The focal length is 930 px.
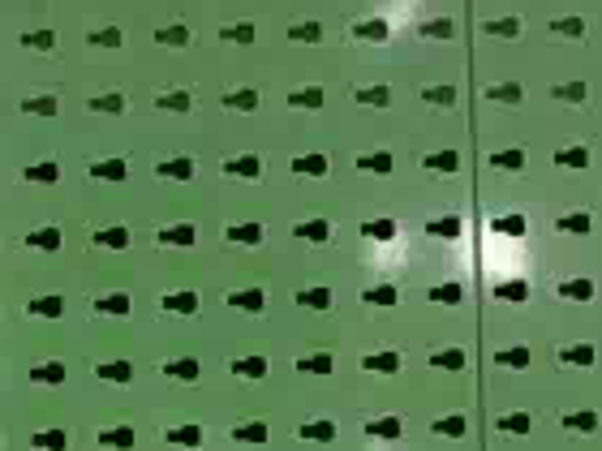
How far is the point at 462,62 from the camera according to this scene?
2.183ft

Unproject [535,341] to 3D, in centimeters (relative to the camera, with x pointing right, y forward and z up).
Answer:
(15.9, 66.5, -8.1)

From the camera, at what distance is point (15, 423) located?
61.1 cm

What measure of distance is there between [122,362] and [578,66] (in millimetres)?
379

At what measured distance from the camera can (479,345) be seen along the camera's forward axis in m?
0.66

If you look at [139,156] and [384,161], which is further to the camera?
[384,161]

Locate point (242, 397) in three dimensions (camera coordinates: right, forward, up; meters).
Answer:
(-0.041, 0.635, -0.118)

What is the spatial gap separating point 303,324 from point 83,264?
0.16m

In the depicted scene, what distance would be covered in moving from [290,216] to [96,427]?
19.6cm

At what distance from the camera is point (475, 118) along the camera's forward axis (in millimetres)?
665

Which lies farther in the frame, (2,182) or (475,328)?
(475,328)

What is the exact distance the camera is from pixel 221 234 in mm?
637

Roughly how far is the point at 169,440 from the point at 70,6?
1.015 feet

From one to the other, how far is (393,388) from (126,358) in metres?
0.18

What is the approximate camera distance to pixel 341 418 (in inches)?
25.34

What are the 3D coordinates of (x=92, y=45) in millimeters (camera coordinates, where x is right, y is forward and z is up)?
(-145, 631, 125)

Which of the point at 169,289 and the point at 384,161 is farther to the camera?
the point at 384,161

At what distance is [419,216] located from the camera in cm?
65.6

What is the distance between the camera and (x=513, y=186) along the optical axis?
2.188 feet

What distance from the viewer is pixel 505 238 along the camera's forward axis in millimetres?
665

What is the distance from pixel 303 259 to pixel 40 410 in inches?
8.15
